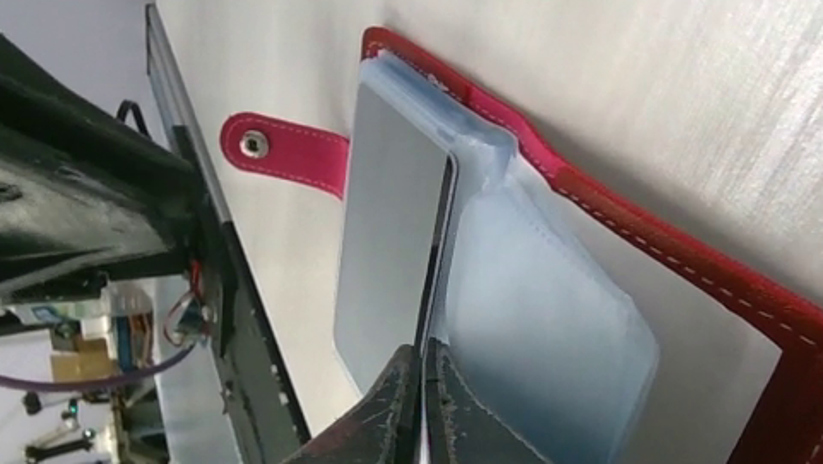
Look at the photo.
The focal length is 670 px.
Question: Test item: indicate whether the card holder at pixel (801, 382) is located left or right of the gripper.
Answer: right

